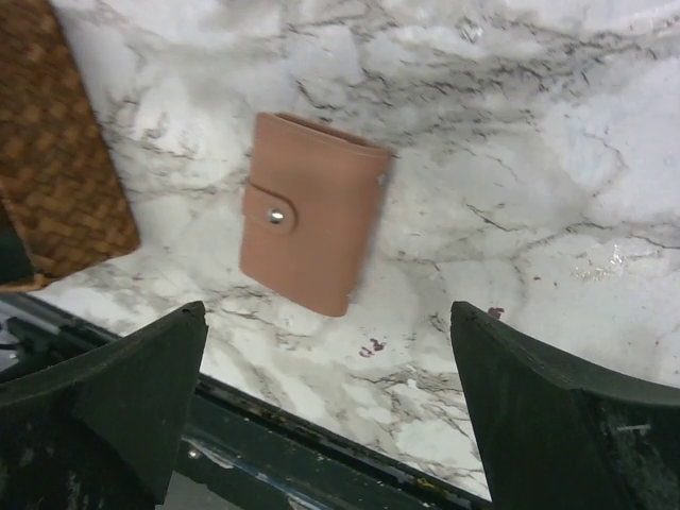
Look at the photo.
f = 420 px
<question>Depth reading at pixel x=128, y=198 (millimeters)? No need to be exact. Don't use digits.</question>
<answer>three hundred twenty-six millimetres</answer>
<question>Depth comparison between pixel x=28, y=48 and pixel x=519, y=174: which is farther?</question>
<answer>pixel x=28, y=48</answer>
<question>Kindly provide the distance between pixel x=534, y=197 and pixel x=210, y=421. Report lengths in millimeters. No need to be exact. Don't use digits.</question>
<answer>three hundred forty-four millimetres</answer>
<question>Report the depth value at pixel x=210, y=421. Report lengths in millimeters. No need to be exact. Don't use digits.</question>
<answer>three hundred ninety-one millimetres</answer>
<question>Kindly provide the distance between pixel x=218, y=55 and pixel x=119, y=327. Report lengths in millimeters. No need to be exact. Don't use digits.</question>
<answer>two hundred eighty-four millimetres</answer>
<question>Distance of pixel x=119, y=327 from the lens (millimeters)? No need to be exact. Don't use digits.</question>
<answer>four hundred two millimetres</answer>
